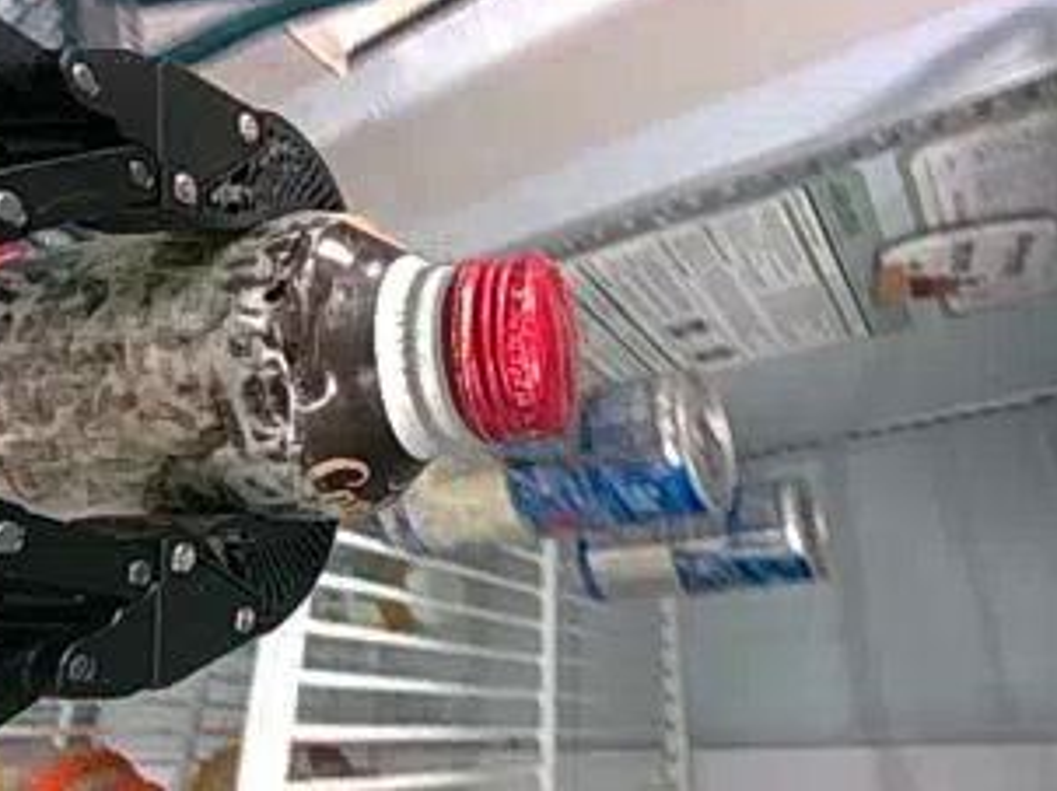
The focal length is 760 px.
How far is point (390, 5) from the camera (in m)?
0.267
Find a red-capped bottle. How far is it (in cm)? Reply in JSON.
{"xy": [250, 372], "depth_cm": 12.3}
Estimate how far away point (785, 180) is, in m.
0.286
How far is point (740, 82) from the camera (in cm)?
24.8
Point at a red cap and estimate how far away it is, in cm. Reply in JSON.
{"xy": [509, 309], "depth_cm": 12.5}
